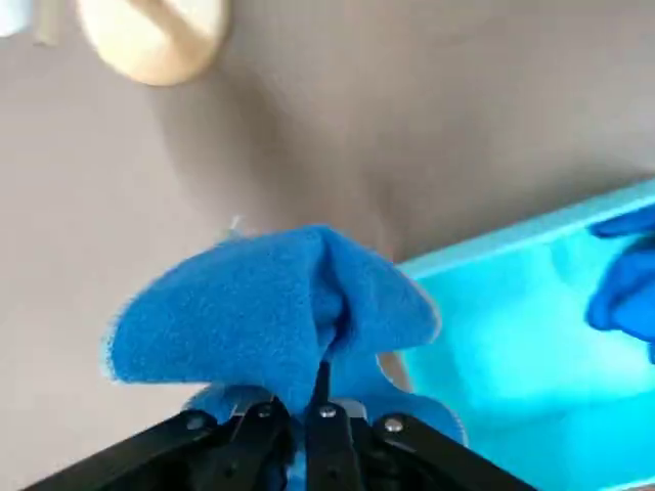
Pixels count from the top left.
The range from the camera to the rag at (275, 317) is 12 centimeters.
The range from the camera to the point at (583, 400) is 42 centimeters.
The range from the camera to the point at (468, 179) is 40 centimeters.
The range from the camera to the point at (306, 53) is 39 centimeters.
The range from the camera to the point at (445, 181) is 40 centimeters.
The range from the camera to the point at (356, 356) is 15 centimeters.
